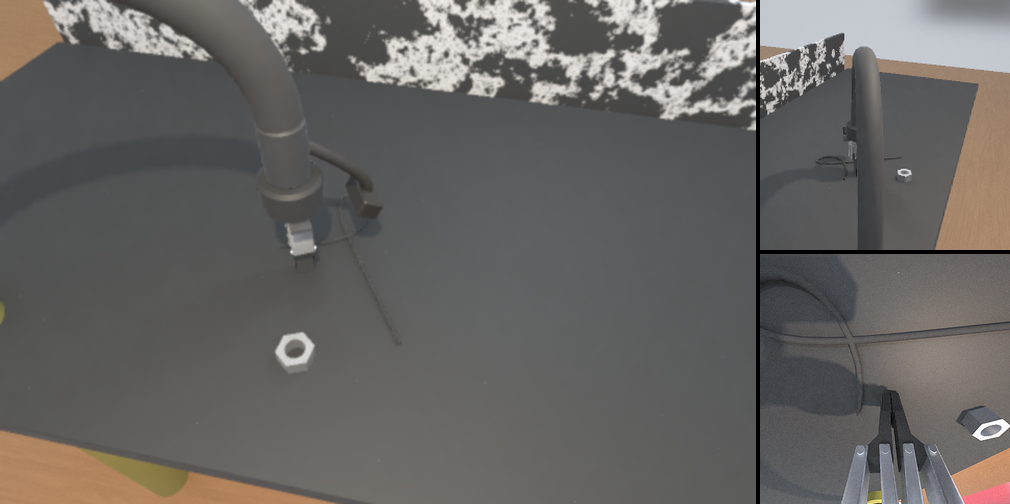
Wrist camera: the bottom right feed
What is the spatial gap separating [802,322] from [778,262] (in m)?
0.04

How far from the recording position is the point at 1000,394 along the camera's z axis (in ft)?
0.38

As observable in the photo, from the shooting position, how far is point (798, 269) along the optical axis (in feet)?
0.21

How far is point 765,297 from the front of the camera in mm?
71

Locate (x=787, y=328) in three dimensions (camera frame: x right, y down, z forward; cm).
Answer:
(-8.6, -4.5, 8.0)

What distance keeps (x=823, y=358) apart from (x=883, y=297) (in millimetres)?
79

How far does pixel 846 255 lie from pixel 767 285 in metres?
0.06

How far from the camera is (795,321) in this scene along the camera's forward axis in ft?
0.26

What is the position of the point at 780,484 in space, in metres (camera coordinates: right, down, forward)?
(-0.292, 0.296, 0.256)

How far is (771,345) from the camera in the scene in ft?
0.28

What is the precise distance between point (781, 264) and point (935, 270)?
0.11 m

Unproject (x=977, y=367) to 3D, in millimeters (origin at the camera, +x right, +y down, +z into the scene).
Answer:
(101, -12, 99)

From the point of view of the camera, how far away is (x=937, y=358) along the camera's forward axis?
0.09 metres

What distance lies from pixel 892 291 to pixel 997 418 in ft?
0.58

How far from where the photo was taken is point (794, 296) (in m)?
0.07

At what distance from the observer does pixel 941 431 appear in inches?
5.94

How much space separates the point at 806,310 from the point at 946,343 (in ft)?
0.41

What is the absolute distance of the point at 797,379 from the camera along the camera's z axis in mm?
104
